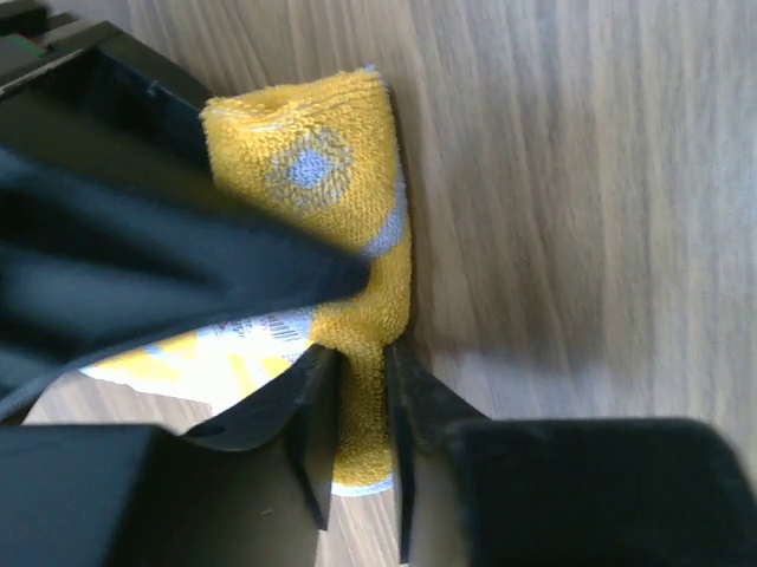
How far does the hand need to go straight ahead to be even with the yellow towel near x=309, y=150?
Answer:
1.7 centimeters
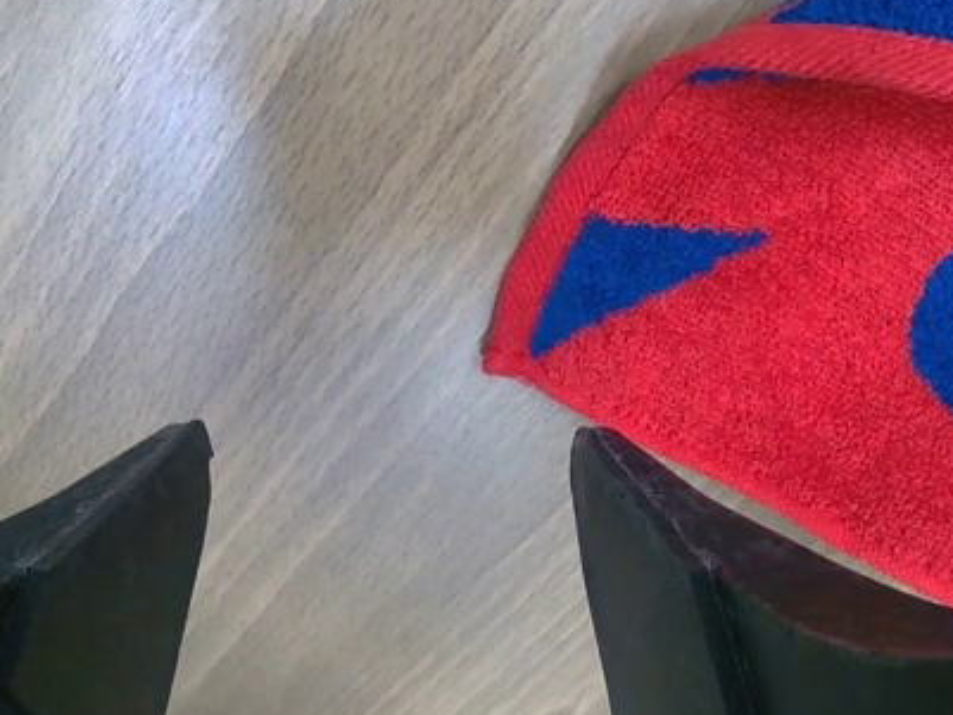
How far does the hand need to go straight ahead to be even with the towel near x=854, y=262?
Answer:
4.1 centimeters
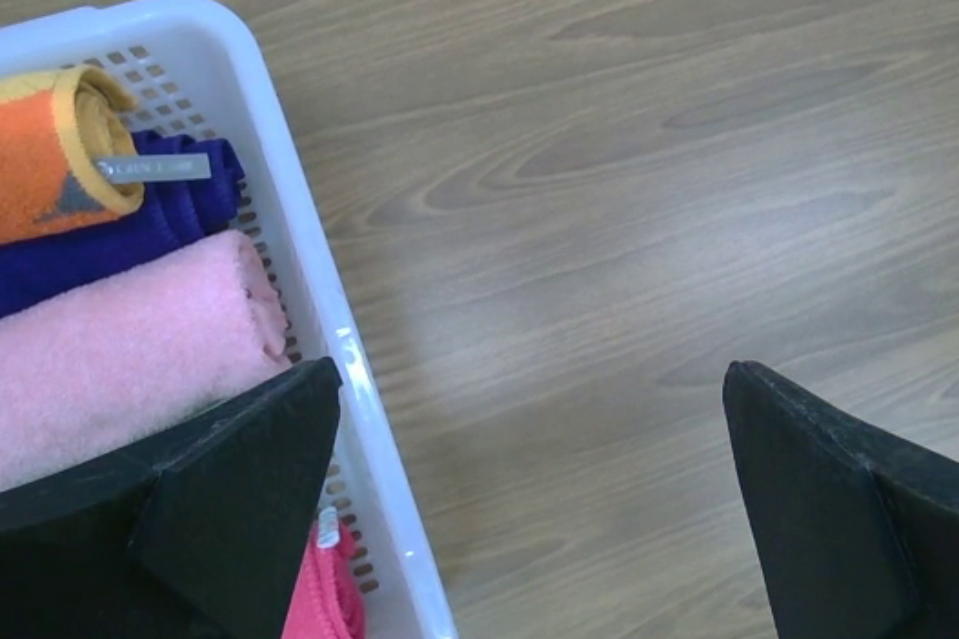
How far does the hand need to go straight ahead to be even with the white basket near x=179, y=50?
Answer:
21.5 centimeters
